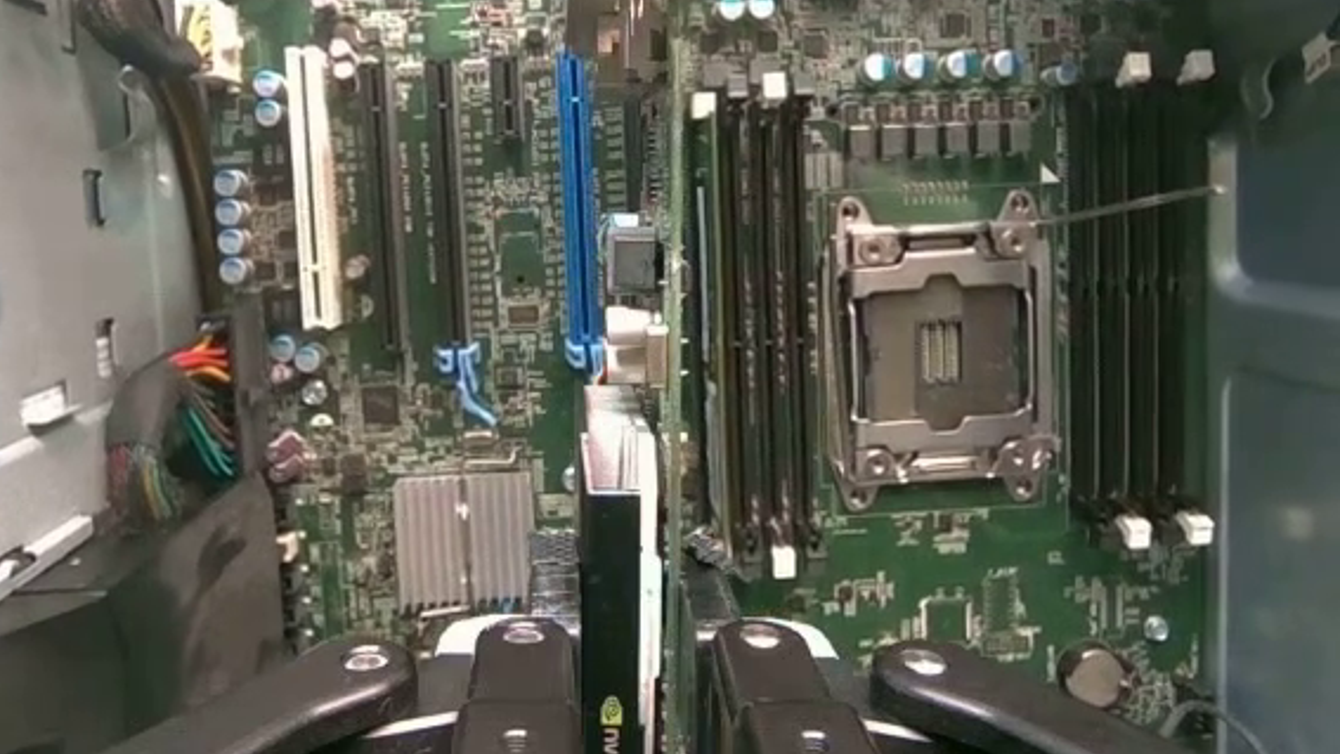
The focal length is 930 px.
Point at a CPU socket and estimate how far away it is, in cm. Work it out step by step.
Location: (939, 308)
Opposite edges: (934, 225), (942, 480)
Span in the image = sqrt((942 - 934)**2 + (480 - 225)**2) = 255 px
Real span ~ 8.3 cm
Distance from the camera = focal length * real span / span in the image = 930 * 8.3 / 255 = 30.3 cm
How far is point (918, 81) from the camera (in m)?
0.30
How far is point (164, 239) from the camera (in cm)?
27.3
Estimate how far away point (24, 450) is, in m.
0.20
